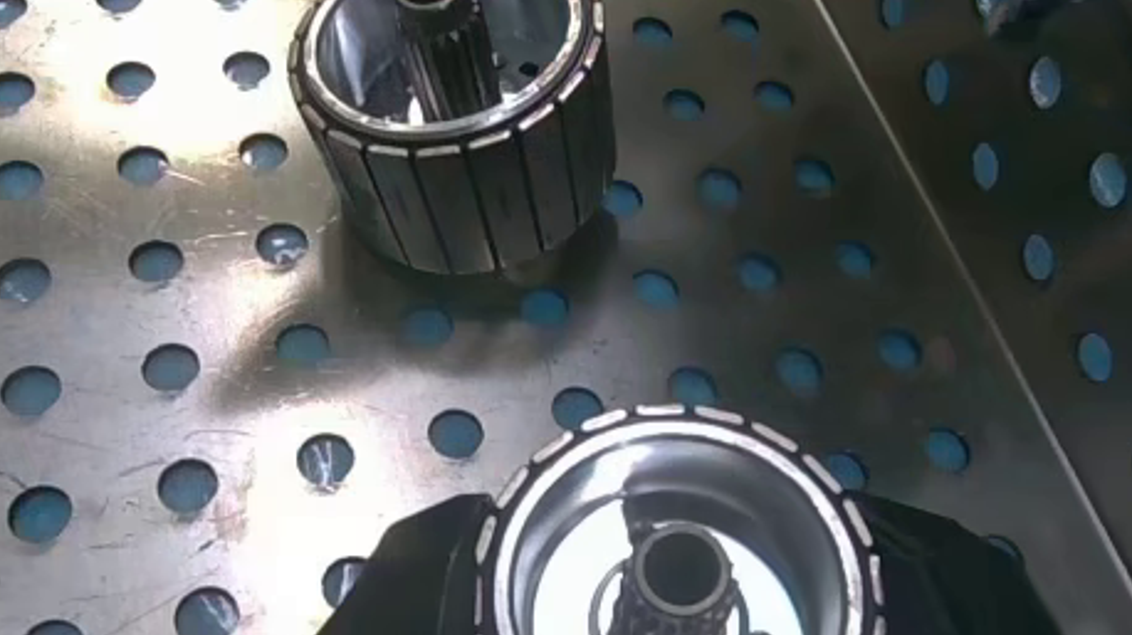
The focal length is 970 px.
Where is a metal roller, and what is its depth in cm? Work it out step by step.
Pixel: (451, 65)
Opposite edges: (326, 163), (605, 43)
Apparent span = sqrt((605 - 326)**2 + (163 - 43)**2) = 304 px
True span ~ 3.5 cm
Distance = focal length * true span / apparent span = 970 * 3.5 / 304 = 11.2 cm
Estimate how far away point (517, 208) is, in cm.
11.3
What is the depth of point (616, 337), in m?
0.120
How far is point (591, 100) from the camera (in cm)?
11.0
